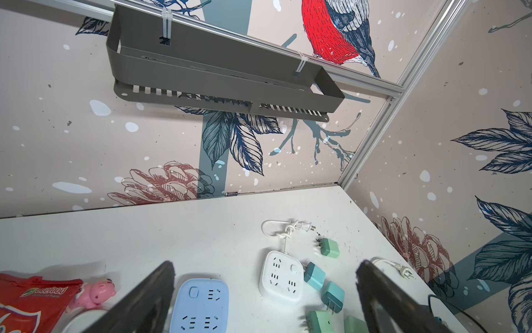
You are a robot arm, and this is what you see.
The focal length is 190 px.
In an image editor, if I drag the gripper horizontally until it overlaps the plug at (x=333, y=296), which direction, right or left, do I drag? Return JSON. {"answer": "right"}
If the gripper needs to retreat from the plug, does it go left or right from the camera's viewpoint? Return JSON. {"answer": "left"}
